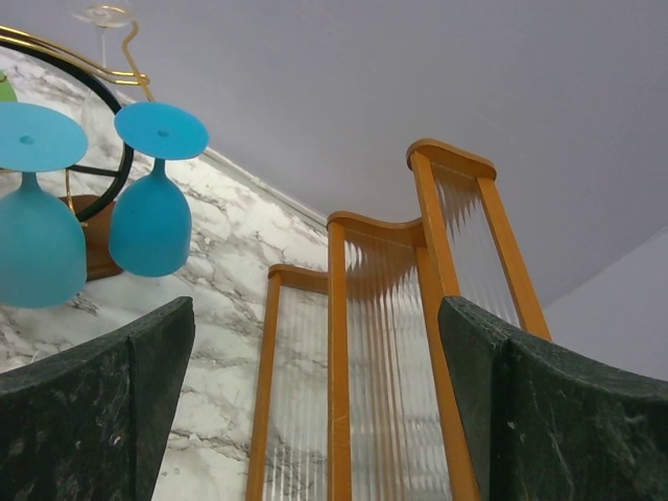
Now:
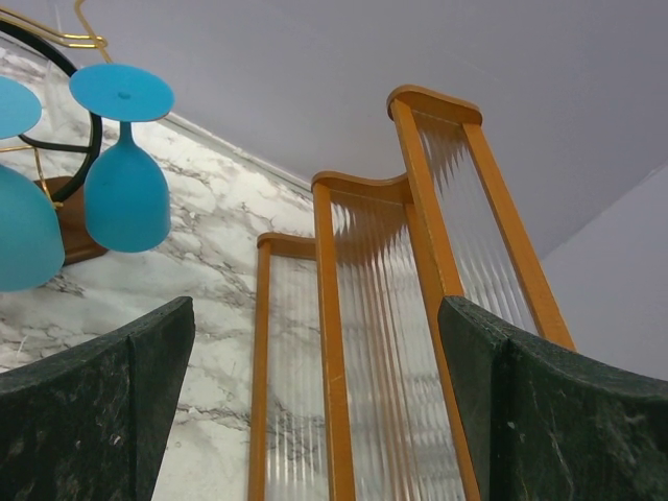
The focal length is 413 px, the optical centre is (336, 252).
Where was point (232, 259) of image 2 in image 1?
[242, 287]
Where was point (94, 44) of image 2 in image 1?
[137, 81]
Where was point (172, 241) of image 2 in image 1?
[186, 265]
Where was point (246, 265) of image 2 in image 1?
[256, 294]
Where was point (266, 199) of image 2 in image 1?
[279, 230]
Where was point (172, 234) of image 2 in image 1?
[188, 259]
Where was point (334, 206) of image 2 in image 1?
[348, 244]
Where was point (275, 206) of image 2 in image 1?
[287, 237]
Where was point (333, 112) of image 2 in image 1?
[351, 152]
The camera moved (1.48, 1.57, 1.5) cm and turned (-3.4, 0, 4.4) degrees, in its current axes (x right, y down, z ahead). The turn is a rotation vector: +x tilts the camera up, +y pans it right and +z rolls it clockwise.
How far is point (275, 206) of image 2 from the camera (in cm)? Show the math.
Same point in image 1: (287, 237)
Lens distortion: small
Without the rotation = (287, 237) rotated by (3.4, 0, -4.4) degrees = (285, 216)
Parallax in x = 285 − 275 = 10 px
Pixels from centre = 285 − 336 = -51 px
Depth = (focal length × move right − pixels from centre × move ahead) / parallax = (413 × 1.48 − (-51) × 1.5) / 10 = (611.24 − (-76.5)) / 10 = 687.74 / 10 = 68.8 cm
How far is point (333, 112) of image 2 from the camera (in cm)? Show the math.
Same point in image 1: (351, 152)
Lens distortion: small
Without the rotation = (351, 152) rotated by (3.4, 0, -4.4) degrees = (342, 125)
Parallax in y = 125 − 112 = 13 px
Pixels from centre = 125 − 252 = -127 px
Depth = (focal length × move down − pixels from centre × move ahead) / parallax = (413 × 1.57 − (-127) × 1.5) / 13 = (648.41 − (-190.5)) / 13 = 838.91 / 13 = 64.5 cm
